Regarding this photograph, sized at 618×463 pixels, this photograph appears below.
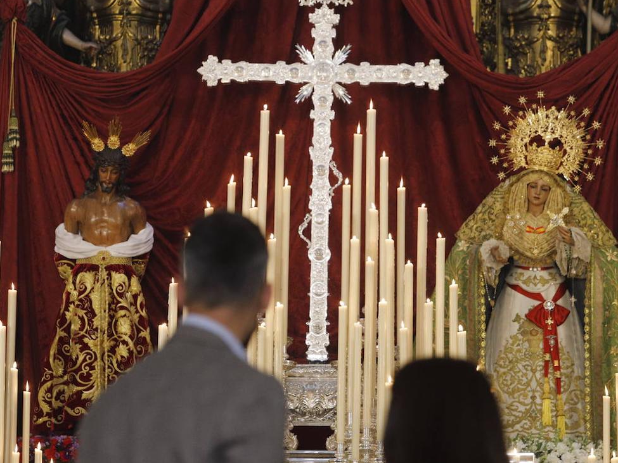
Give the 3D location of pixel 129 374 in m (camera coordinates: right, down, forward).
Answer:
(-0.34, 0.27, 5.49)

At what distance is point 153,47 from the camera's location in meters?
17.7

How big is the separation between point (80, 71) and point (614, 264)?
3315mm

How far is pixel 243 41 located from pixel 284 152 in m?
1.51

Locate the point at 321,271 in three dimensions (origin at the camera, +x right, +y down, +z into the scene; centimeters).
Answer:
(7, 22, 1565)

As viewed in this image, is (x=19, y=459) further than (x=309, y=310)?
No

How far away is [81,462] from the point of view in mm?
5489

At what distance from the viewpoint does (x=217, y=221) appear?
5641 mm

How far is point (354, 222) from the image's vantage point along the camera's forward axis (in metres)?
14.1

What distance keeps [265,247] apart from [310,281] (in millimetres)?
10096

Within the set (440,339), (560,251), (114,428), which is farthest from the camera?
(560,251)

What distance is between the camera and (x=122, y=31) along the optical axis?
1763 cm

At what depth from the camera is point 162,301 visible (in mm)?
16841

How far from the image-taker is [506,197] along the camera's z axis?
1585 centimetres

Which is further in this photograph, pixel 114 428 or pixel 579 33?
pixel 579 33

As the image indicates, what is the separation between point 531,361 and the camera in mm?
15427

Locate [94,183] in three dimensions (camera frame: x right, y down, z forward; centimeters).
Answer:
(-119, -27, 1588)

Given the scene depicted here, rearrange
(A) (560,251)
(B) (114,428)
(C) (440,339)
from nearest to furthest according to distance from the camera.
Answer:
(B) (114,428) < (C) (440,339) < (A) (560,251)

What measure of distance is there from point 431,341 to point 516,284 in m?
2.84

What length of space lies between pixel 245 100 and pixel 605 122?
7.39 feet

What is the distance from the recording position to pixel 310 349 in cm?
1547

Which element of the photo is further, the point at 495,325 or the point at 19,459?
the point at 495,325

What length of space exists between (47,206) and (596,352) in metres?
3.38
